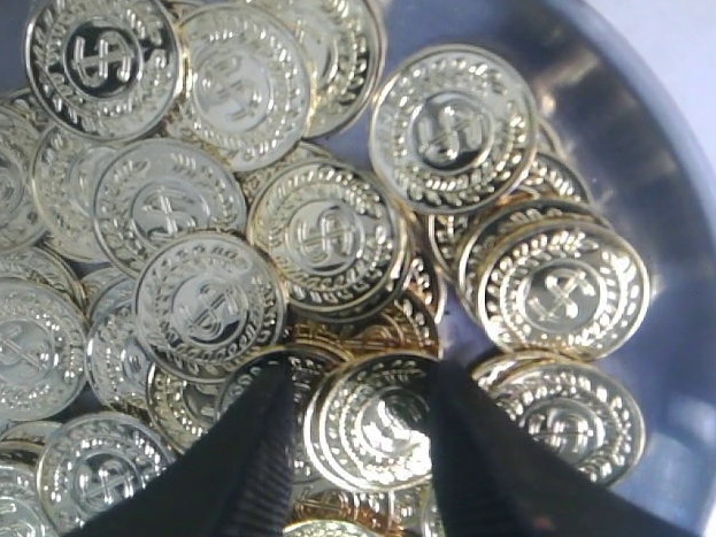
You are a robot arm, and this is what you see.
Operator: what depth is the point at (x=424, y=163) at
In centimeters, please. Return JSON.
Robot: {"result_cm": 11.8}
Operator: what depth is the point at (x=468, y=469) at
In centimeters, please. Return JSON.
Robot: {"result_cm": 8.7}
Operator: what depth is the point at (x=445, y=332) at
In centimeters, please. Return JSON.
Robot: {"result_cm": 12.5}
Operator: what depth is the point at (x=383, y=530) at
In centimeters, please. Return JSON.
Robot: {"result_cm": 13.5}
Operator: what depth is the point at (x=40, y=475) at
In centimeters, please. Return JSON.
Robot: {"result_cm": 13.7}
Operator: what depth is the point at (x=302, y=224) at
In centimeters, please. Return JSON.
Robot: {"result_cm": 12.1}
